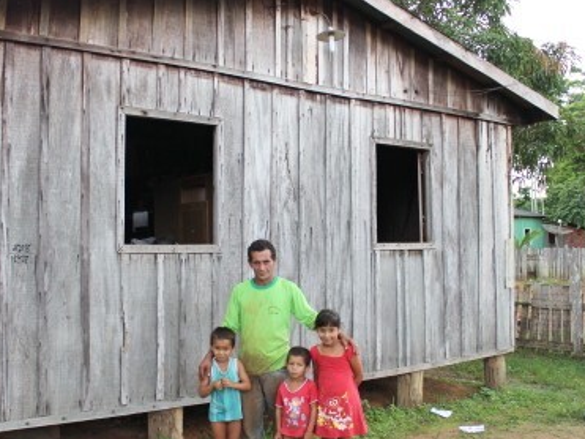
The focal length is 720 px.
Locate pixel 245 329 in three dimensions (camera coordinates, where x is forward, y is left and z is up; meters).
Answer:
(5.25, 0.35, -0.80)

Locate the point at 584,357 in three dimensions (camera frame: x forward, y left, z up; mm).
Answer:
(11550, -4490, -2133)

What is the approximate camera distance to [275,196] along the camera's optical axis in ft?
22.8

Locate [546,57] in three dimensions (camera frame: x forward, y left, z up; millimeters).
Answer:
(16178, -5482, 3504)

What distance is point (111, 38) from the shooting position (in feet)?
18.9

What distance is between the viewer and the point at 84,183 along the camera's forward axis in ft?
18.2

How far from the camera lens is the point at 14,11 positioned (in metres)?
5.22

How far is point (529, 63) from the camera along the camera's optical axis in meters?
15.8

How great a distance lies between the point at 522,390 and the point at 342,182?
12.6 feet

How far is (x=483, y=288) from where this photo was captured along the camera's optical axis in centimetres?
922

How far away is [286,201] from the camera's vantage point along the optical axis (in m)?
7.06

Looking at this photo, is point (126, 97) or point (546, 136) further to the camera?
point (546, 136)

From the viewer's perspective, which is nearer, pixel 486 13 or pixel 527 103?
pixel 527 103

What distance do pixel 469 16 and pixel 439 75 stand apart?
834 cm

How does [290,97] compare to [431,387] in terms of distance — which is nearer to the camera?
[290,97]

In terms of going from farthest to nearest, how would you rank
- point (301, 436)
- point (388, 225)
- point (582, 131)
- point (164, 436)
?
point (582, 131)
point (388, 225)
point (164, 436)
point (301, 436)

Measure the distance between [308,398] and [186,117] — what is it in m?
2.65

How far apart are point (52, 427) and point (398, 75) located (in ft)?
17.1

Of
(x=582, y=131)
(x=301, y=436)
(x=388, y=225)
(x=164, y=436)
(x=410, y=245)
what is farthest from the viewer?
(x=582, y=131)

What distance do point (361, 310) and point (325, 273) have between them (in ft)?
2.16

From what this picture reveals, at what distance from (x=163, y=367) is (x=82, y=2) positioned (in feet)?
9.92

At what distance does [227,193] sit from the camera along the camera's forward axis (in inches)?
258

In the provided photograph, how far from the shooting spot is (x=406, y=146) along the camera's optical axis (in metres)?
8.36
